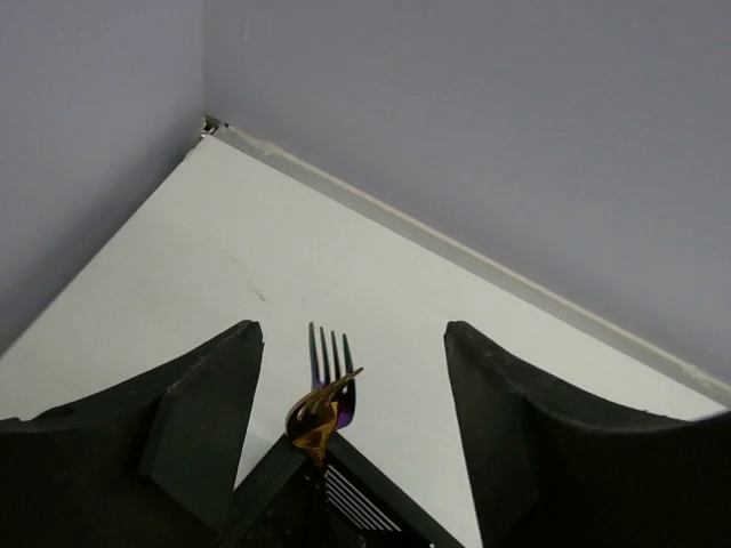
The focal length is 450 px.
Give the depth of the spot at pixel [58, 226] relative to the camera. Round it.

I'd estimate 33 centimetres.

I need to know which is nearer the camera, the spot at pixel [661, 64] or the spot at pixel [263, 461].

The spot at pixel [263, 461] is the nearer one.

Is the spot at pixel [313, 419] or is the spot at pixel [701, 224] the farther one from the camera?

The spot at pixel [701, 224], by depth.

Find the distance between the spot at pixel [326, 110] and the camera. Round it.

About 41 centimetres from the camera.

